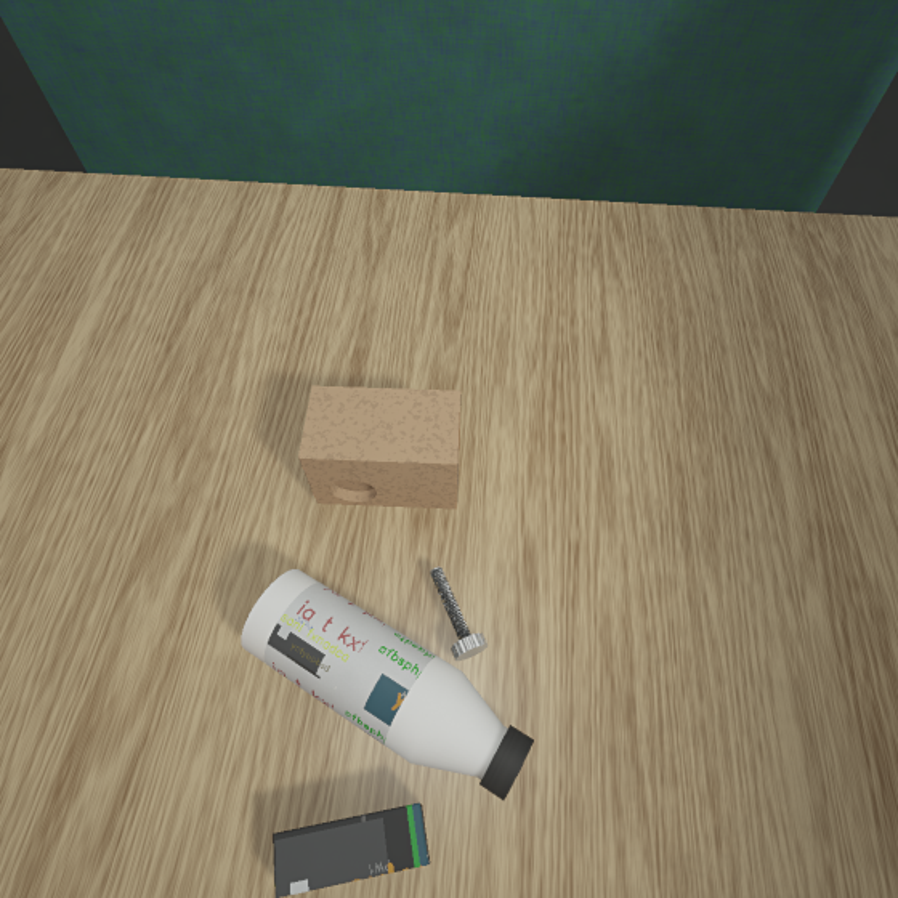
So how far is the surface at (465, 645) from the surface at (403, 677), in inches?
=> 2
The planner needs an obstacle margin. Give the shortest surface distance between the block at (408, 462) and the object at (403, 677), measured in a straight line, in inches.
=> 2
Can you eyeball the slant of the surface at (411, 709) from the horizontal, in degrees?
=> 16
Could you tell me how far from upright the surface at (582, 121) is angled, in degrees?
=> 0
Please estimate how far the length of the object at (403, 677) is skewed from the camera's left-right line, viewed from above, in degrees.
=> 31
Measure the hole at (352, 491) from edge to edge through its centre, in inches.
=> 1
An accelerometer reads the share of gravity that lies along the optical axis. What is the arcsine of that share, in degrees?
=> 59
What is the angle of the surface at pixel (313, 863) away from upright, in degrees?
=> 90
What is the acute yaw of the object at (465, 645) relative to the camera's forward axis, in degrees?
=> 22
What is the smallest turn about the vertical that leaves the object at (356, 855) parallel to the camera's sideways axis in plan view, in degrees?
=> 10
